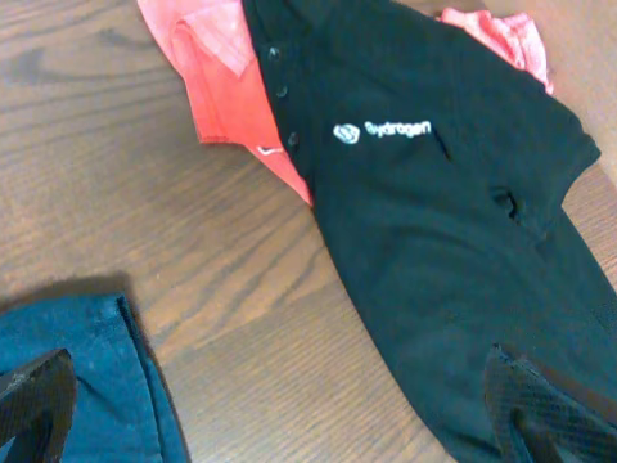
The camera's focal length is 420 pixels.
What's the distance to point 343,145 from the camera position?
A: 0.203 meters B: 0.347 meters C: 0.594 meters
B
farther from camera: point 176,279 or point 357,73?
A: point 176,279 B: point 357,73
B
depth from camera for point 319,444
A: 1.386 meters B: 0.642 meters C: 0.297 meters D: 0.138 meters
C
Which of the two, point 507,378 or point 474,434, is further from the camera?
A: point 507,378 B: point 474,434
B
Taking depth into account, what's the distance between point 219,426 and point 343,145?
A: 0.044 meters B: 0.233 meters C: 0.134 meters D: 0.077 meters
B
